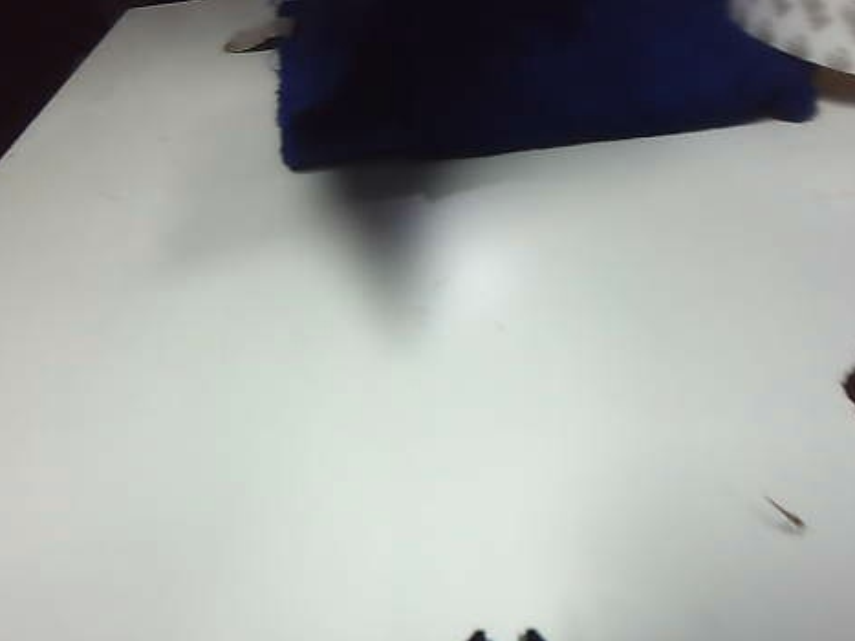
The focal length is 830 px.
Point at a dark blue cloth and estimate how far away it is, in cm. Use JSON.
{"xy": [383, 76], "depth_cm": 34.5}
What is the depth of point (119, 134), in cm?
35.5
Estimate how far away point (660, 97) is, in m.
0.30
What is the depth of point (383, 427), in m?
0.21
